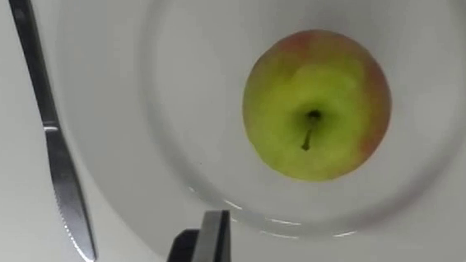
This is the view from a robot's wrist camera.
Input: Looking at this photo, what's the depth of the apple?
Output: 23.2 cm
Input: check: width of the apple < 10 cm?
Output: yes
